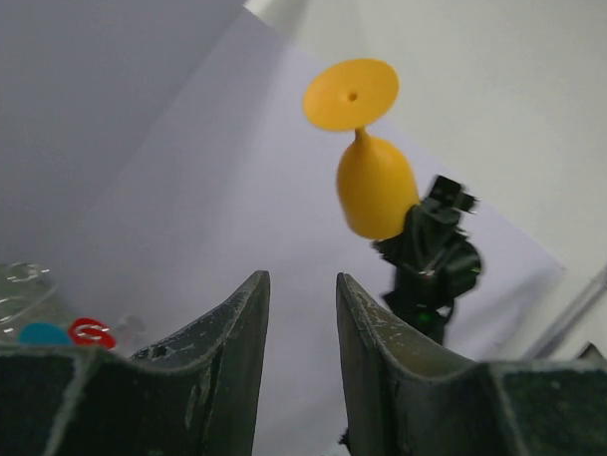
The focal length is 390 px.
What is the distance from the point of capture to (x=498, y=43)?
0.902m

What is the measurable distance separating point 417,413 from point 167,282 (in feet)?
3.274

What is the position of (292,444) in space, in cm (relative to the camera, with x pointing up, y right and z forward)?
(-49.8, -2.5, 88.8)

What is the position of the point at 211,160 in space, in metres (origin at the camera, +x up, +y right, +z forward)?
(0.170, -0.230, 0.978)

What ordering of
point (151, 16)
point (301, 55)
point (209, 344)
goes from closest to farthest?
point (209, 344)
point (151, 16)
point (301, 55)

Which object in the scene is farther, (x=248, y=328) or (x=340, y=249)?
(x=340, y=249)

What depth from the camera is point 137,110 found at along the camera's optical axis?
0.905 meters

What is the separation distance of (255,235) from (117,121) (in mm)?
408

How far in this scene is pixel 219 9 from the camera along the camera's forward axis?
2.946ft

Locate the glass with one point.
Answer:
(371, 188)

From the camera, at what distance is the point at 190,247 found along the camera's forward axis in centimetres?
97.1

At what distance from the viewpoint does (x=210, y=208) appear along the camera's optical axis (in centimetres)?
96.9

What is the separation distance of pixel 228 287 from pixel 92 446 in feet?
3.075

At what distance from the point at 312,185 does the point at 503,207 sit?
17.28 inches

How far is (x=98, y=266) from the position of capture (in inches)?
40.02

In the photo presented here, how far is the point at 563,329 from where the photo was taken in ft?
2.402

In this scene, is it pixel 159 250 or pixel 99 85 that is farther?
pixel 159 250

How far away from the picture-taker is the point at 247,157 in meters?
0.961
